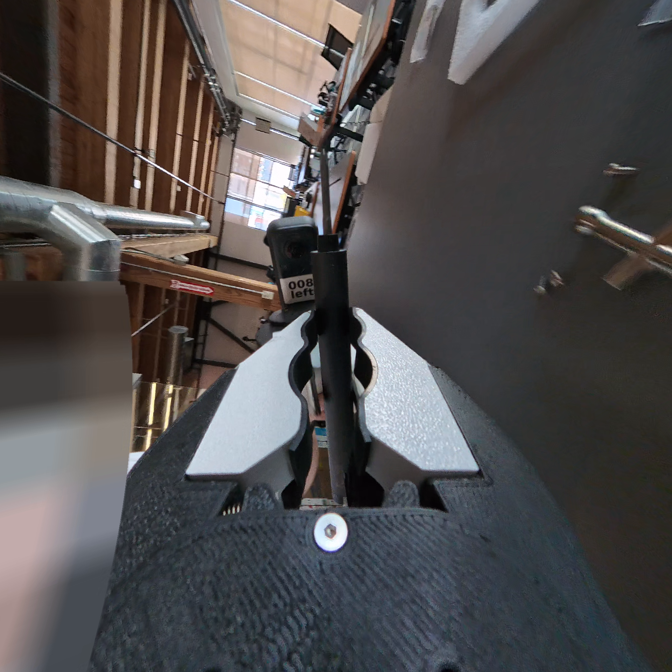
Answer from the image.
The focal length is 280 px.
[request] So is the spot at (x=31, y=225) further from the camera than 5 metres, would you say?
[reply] No
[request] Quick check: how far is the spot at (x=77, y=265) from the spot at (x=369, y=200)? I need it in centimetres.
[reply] About 275.0 centimetres, straight-line.
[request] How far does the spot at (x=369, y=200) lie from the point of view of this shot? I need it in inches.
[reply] Its depth is about 14.9 inches.
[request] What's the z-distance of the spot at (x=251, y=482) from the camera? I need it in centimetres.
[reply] The depth is 6.4 centimetres.
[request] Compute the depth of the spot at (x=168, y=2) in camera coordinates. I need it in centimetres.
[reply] Somewhere near 429.7 centimetres.
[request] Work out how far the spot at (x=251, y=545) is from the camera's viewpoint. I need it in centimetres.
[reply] Looks like 4.9 centimetres.
